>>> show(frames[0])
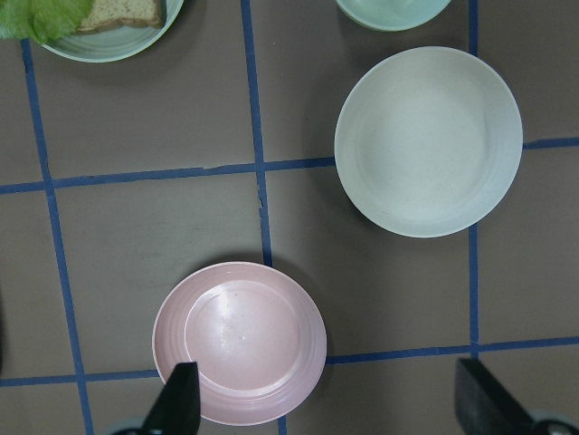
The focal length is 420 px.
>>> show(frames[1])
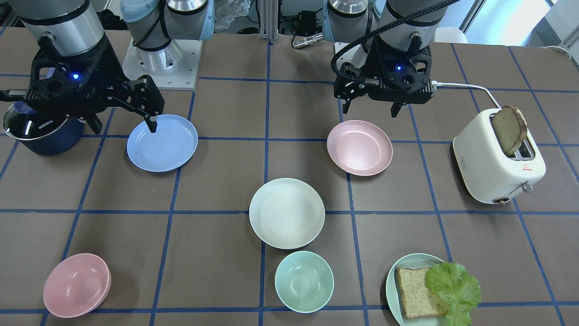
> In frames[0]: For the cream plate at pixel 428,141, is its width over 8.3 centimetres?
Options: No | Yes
Yes
